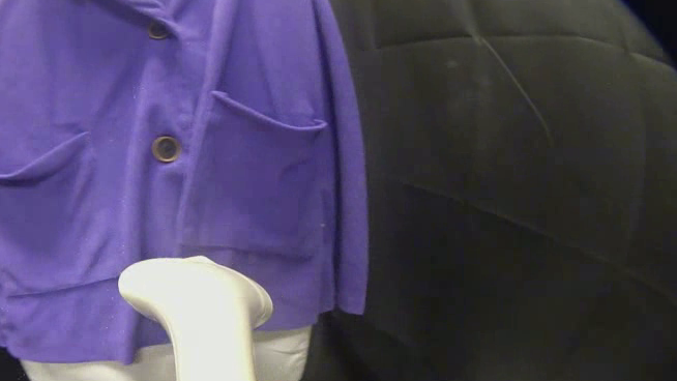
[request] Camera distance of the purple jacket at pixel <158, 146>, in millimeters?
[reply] 234 mm from the camera.
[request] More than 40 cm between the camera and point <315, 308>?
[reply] No
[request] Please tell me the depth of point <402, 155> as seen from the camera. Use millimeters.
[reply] Its depth is about 768 mm.
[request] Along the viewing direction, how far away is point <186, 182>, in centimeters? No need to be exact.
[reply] 24 cm from the camera.
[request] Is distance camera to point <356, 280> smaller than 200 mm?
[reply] No
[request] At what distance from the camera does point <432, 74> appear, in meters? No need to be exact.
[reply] It's roughly 0.68 m from the lens.
